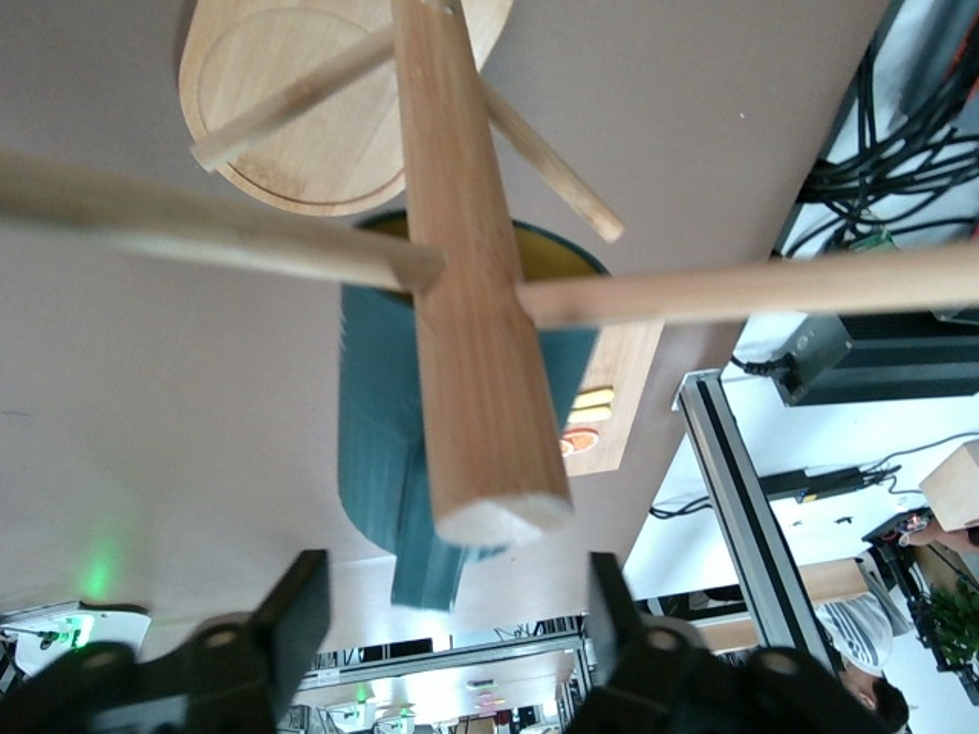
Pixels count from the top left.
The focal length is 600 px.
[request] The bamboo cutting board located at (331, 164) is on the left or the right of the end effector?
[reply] left
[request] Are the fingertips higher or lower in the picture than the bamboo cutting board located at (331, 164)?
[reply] lower
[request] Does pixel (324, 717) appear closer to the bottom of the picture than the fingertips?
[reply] yes
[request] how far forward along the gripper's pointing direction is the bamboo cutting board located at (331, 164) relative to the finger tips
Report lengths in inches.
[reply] 8.2in
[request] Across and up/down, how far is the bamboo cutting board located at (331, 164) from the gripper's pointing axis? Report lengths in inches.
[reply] left: 3.5in, then up: 6.7in
